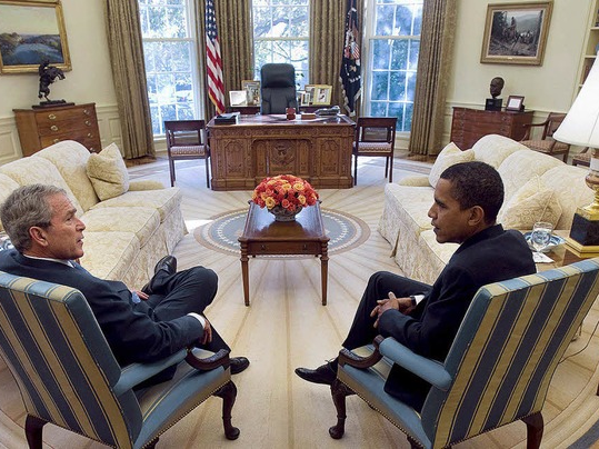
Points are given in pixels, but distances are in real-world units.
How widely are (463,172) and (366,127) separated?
13.9ft

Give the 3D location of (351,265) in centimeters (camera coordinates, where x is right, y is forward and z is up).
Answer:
(41, 358, -32)

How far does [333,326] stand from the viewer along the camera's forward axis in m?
2.75

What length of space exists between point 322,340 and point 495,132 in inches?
183

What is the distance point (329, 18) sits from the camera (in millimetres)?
7001

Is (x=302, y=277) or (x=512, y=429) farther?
(x=302, y=277)

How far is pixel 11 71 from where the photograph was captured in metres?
5.34

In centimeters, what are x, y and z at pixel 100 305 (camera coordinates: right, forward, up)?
(-61, 136, -25)

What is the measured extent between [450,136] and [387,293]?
529 cm

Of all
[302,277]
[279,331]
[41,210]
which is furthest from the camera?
[302,277]

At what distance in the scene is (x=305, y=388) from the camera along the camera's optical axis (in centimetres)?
224

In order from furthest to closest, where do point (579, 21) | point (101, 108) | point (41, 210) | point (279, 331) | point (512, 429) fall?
point (101, 108) → point (579, 21) → point (279, 331) → point (512, 429) → point (41, 210)

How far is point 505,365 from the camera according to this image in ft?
4.48

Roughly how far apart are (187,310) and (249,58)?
6083 millimetres

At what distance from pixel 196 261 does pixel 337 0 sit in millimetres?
5187

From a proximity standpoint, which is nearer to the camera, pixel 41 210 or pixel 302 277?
pixel 41 210

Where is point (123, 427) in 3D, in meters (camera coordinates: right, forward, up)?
(-0.55, 1.39, -0.64)

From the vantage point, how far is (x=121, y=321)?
1390 mm

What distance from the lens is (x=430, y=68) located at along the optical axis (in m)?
6.79

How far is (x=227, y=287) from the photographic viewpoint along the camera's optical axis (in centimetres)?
322

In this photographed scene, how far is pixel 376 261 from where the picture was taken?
366 centimetres

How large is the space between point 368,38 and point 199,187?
388 centimetres

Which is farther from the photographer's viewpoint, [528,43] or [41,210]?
[528,43]
